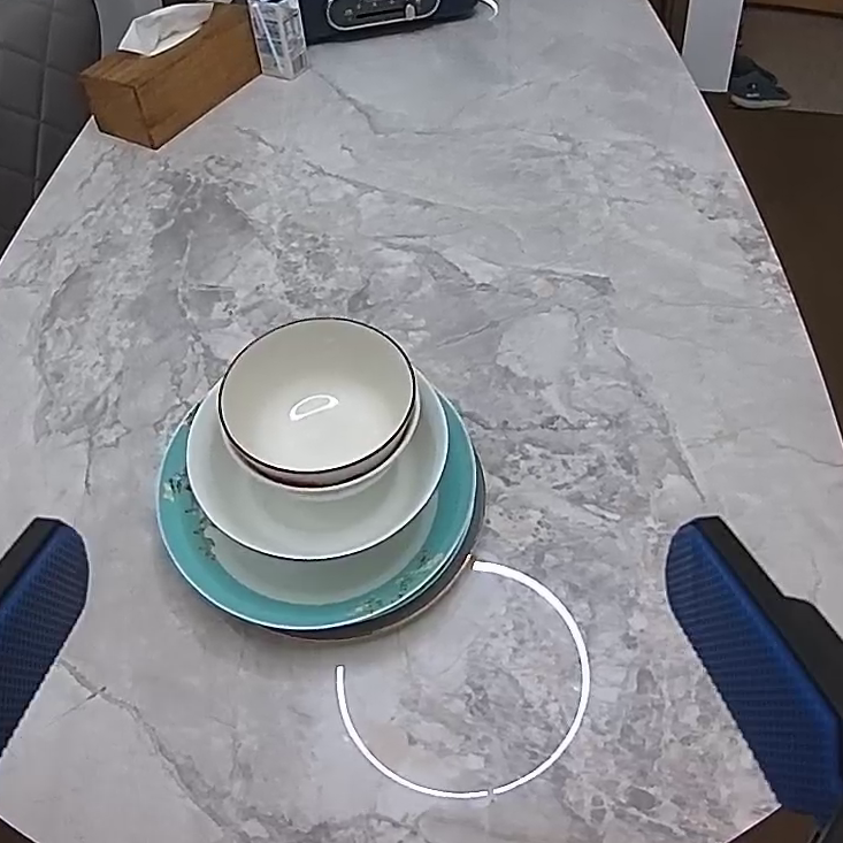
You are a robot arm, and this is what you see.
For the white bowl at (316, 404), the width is 12.3 centimetres.
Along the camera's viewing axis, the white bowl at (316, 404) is 43.3 centimetres out.
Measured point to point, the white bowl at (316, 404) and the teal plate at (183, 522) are 12.9 centimetres apart.
